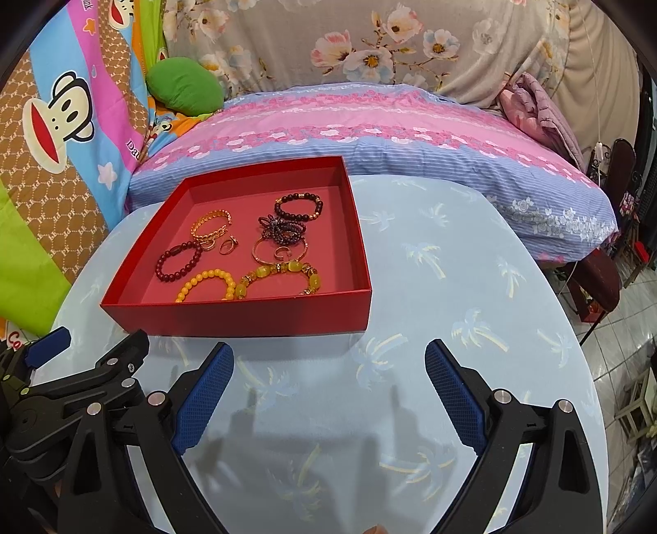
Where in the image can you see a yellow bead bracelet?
(205, 283)

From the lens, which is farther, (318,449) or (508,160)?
(508,160)

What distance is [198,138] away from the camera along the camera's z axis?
518 millimetres

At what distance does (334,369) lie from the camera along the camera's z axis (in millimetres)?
175

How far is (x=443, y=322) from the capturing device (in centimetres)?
19.3

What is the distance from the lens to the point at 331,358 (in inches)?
7.11

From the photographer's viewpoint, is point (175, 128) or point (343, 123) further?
point (175, 128)

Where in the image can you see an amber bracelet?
(279,275)

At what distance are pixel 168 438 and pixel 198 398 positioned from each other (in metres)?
0.024

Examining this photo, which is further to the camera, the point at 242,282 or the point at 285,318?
the point at 242,282

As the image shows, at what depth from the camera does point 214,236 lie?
28.4 cm

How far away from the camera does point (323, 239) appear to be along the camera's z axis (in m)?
0.271

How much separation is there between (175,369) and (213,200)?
266 millimetres

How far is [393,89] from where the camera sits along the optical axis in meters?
0.803

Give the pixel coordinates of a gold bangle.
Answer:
(210, 226)

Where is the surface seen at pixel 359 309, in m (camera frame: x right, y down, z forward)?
(0.020, 0.022, 0.170)

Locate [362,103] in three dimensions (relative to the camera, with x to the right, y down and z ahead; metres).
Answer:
(0.106, -0.557, 0.680)

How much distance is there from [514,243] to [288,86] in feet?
3.636

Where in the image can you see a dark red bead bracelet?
(178, 263)

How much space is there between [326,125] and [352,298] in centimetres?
47.6

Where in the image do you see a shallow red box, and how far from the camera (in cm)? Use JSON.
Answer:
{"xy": [246, 318], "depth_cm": 17.2}

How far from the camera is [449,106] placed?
0.757 metres

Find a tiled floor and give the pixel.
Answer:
(619, 369)
